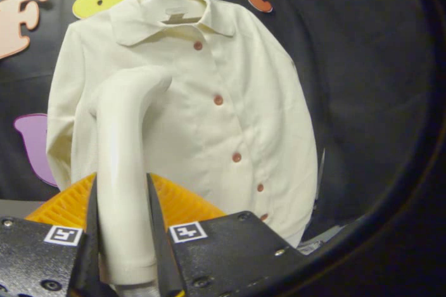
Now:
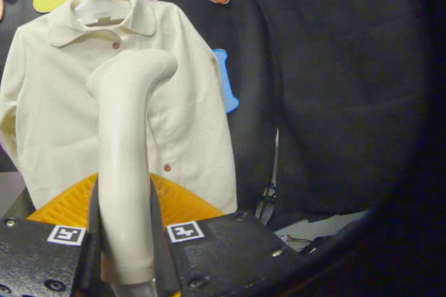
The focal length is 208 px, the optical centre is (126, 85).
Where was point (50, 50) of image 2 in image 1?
[117, 50]
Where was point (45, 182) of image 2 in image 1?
hidden
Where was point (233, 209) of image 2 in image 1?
[305, 221]
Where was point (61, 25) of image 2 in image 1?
[129, 20]
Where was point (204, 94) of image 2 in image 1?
[290, 101]
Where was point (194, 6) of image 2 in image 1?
hidden
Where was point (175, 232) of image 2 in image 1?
on the gripper
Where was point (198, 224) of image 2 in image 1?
on the gripper
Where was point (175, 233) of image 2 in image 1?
on the gripper
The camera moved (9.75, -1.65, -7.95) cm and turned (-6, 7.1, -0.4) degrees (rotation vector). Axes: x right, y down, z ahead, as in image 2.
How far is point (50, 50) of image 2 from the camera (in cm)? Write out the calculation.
In image 1: (117, 50)
Lens distortion: too large to triangulate
Estimated depth ≈ 37.5 cm
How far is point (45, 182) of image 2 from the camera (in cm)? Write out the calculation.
In image 1: hidden, so can't triangulate
Estimated depth ≈ 30.8 cm
